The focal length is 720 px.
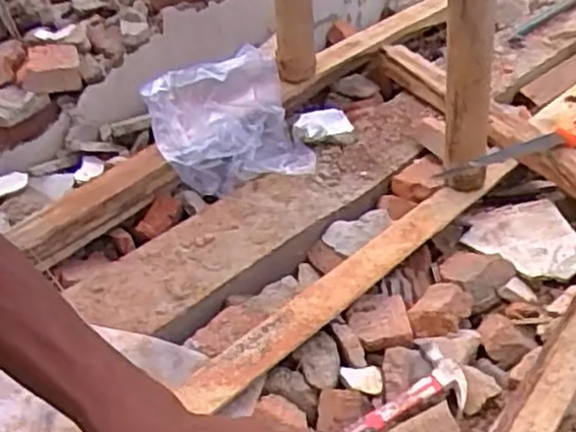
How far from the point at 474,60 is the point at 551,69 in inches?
21.80

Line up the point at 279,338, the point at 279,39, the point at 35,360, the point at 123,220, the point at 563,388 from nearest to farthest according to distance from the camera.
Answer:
the point at 35,360, the point at 563,388, the point at 279,338, the point at 123,220, the point at 279,39

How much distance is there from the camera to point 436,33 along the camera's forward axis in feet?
5.73

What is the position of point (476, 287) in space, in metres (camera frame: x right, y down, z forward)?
(0.270, 0.101, 1.036)

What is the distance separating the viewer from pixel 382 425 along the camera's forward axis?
0.88 metres

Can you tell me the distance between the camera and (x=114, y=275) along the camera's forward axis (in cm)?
111.1

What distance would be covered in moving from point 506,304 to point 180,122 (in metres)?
0.62

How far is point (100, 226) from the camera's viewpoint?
1.18 meters

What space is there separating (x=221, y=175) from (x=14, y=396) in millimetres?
556

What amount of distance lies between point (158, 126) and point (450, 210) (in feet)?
1.74

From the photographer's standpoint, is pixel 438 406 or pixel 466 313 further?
pixel 466 313

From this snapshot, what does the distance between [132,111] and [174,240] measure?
1.188 feet

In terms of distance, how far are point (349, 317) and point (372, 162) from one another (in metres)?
0.38

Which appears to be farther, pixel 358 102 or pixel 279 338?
pixel 358 102

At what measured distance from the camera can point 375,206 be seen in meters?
1.20

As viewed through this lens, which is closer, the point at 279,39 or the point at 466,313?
the point at 466,313

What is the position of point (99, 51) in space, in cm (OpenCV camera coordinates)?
(-37.4, -32.5, 142.9)

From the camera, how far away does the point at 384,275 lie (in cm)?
106.7

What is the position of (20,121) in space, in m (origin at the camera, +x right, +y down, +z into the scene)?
(-0.488, -0.173, 1.322)

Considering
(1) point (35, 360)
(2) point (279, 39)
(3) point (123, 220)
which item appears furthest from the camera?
(2) point (279, 39)

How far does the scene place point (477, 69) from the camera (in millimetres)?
1058

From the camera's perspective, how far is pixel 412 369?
0.94 m

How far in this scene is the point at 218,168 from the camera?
51.06 inches
